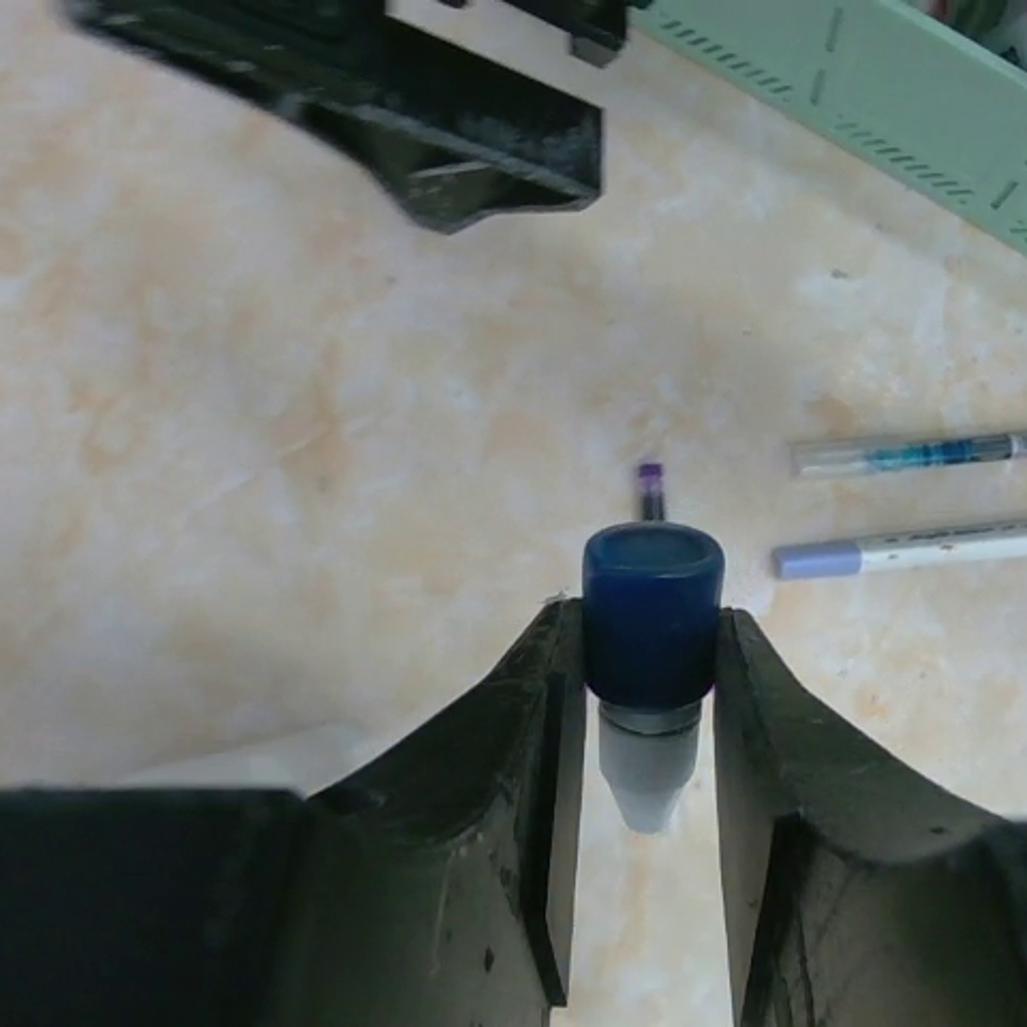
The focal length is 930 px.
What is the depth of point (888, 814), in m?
0.07
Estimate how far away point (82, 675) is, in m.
0.37
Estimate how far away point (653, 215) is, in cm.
37.5
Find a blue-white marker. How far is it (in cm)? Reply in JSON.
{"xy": [1006, 540], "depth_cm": 35.1}
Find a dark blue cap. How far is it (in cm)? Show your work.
Pixel: (653, 561)
Opposite edges: (653, 523), (653, 709)
Size in pixels = 709 − 523 = 186 px
Physical size ≈ 2.8 cm
Distance from the camera = focal length × physical size ÷ size in pixels = 930 × 2.8 ÷ 186 = 14.0 cm
